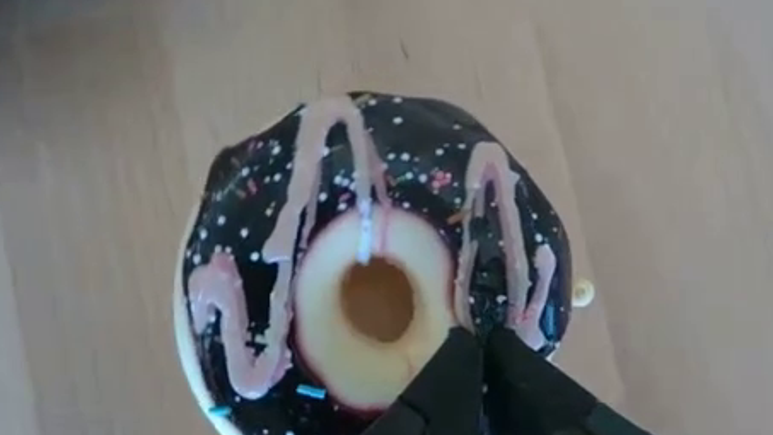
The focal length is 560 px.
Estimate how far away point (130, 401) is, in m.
0.131
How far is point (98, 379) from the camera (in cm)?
13.1
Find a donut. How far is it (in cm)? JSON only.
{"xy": [374, 237], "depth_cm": 10.7}
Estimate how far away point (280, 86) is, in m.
0.139
